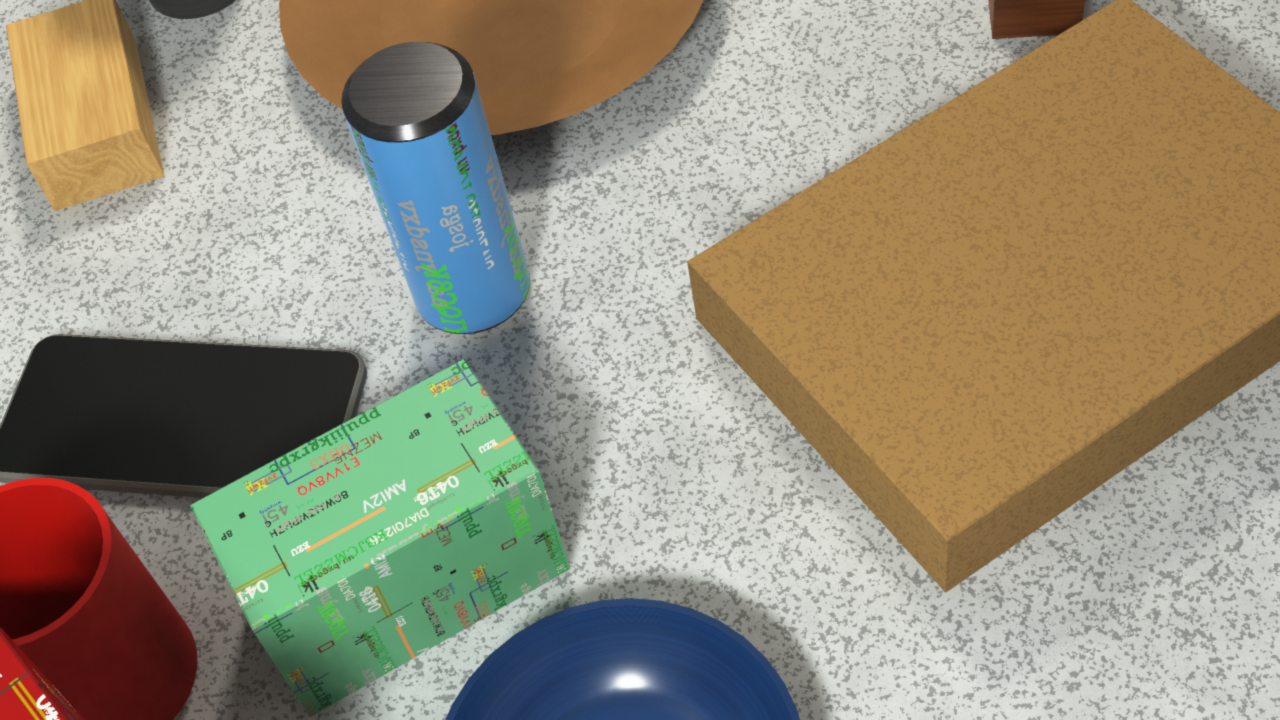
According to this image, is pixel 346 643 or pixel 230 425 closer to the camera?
pixel 346 643

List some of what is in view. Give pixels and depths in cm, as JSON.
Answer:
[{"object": "can", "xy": [438, 184], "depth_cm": 70.0}, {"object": "box", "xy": [384, 536], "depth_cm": 63.9}]

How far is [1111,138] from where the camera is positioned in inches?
29.51

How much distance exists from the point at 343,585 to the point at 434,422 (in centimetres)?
7.1

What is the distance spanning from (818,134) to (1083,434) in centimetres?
22.4

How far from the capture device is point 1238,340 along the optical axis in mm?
684

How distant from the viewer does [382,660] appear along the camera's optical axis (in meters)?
0.683

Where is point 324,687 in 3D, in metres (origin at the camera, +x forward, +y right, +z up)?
(0.675, -0.120, -0.125)

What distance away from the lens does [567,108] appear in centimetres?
82.6

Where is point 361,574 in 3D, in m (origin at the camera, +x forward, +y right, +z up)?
(0.635, -0.100, -0.077)

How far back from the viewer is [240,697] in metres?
0.694

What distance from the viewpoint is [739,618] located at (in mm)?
688

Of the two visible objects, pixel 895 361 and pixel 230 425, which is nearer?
pixel 895 361

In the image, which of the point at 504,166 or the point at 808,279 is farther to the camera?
the point at 504,166

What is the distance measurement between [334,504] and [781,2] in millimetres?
374

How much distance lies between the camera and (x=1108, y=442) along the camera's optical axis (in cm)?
67.6

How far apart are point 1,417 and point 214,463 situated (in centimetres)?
11.3

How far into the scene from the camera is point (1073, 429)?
2.197 feet
